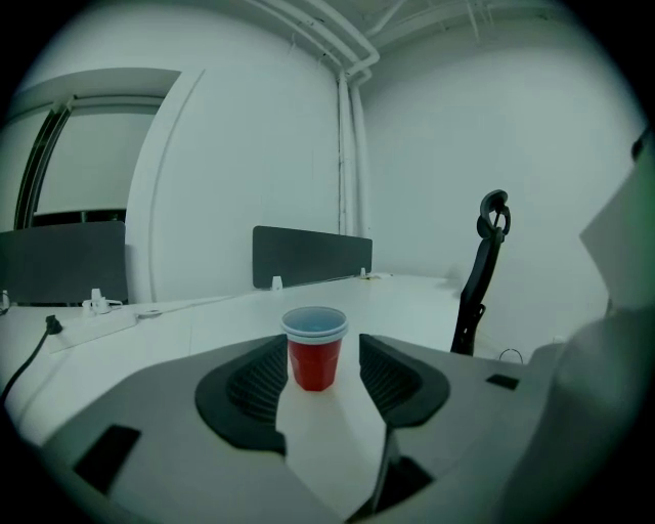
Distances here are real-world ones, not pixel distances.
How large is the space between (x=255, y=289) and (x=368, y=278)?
2.037ft

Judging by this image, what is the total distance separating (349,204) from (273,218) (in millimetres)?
500

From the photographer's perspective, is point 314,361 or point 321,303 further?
point 321,303

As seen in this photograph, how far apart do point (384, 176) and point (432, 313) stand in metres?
1.133

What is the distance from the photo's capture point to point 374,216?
1.175 metres

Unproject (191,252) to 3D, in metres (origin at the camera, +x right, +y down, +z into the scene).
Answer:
(-0.504, -0.035, 0.467)

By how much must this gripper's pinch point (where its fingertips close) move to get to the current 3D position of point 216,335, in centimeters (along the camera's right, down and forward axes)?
(-22.2, 8.8, 13.5)

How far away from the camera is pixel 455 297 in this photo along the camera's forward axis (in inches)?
18.67

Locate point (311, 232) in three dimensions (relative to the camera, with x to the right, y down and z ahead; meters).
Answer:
(-0.074, -0.133, 0.702)

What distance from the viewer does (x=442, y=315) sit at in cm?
33.4

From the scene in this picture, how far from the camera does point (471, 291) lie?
20.19 inches

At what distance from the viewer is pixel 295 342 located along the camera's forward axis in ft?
0.377

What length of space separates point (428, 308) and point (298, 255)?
0.522 metres

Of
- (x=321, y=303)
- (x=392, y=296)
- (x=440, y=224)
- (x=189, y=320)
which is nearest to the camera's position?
(x=189, y=320)

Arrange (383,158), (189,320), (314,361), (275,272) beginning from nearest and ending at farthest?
1. (314,361)
2. (189,320)
3. (275,272)
4. (383,158)

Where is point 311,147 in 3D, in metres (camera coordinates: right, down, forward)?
(-0.100, -0.711, 0.837)

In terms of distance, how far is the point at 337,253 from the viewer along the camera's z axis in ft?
2.712

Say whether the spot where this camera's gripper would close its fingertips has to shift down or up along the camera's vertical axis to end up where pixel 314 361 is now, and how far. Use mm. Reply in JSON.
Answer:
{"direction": "down", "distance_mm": 31}

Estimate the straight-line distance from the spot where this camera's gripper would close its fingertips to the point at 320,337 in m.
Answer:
0.014

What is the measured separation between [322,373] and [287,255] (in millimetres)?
540

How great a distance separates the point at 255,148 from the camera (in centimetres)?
60.5

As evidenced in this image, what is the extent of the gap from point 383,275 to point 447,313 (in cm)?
66.8

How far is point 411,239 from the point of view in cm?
102.1

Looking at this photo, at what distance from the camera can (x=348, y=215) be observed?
95.8 centimetres

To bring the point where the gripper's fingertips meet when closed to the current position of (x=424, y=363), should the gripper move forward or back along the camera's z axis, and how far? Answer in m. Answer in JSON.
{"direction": "back", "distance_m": 0.056}

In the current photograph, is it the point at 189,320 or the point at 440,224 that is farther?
the point at 440,224

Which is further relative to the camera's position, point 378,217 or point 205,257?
point 378,217
